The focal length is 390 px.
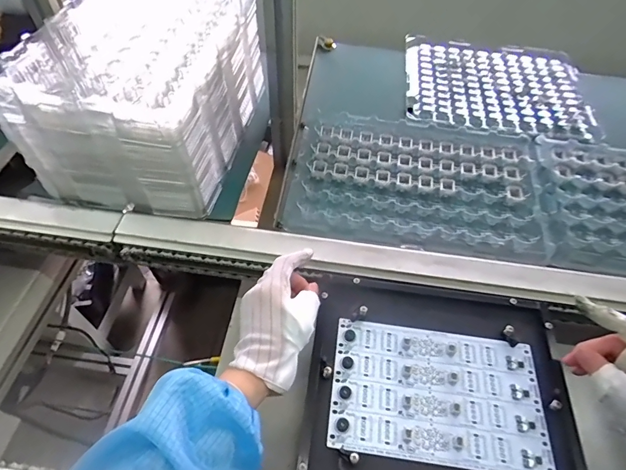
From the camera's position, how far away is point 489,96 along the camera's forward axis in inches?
25.93

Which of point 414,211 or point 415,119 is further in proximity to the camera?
point 415,119

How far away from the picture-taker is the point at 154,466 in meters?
0.292

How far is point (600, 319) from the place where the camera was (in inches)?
14.75

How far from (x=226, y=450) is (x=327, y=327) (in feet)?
0.516

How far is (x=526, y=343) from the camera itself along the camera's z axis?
16.78 inches

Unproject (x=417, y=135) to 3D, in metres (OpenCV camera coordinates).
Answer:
(0.157, -0.149, 0.583)

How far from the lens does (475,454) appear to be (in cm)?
36.0

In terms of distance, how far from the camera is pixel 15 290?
57.9cm

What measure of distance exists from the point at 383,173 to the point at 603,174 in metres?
0.317

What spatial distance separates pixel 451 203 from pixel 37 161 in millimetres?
529

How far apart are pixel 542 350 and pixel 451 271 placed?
0.126 m

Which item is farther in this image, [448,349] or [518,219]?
[518,219]

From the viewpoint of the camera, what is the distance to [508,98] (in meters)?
0.657

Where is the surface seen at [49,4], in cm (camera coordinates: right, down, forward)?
(-36.7, -32.0, 53.9)

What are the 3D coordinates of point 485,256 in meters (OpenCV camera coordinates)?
(0.215, 0.027, 0.484)

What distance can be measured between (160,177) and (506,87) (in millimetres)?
591

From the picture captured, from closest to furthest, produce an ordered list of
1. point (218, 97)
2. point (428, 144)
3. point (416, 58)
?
1. point (218, 97)
2. point (428, 144)
3. point (416, 58)

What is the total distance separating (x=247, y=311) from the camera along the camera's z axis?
1.255 feet

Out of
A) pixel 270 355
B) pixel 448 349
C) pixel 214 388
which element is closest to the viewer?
pixel 214 388

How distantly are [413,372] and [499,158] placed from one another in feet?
1.125

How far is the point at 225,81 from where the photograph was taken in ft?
1.715

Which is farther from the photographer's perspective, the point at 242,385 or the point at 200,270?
the point at 200,270
